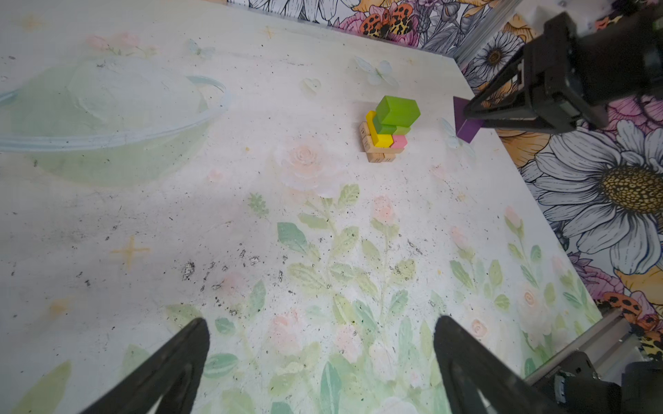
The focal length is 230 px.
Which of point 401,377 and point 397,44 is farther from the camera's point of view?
point 397,44

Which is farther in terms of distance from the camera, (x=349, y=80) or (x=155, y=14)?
(x=349, y=80)

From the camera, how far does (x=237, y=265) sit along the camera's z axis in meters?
0.274

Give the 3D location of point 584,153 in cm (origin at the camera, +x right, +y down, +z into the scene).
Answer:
(60.4, -9.9, 53.8)

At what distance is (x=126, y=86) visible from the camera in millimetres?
313

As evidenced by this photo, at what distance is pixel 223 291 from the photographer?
25.9 cm

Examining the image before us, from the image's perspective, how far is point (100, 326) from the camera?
0.700ft

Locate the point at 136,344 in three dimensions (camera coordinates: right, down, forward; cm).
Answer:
(-17.4, 12.7, 21.7)

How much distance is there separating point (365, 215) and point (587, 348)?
0.473 m

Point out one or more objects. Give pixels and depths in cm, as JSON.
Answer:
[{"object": "lime brick", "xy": [399, 111], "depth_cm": 35.7}]

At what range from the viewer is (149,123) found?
0.995ft

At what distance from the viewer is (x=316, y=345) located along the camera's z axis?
0.270 metres

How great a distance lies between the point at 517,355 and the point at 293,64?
0.600m

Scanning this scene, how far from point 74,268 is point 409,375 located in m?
0.384

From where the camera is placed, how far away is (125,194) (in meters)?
0.262

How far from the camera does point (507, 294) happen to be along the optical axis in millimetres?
406

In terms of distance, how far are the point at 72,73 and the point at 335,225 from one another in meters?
0.386

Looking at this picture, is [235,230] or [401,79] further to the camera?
[401,79]
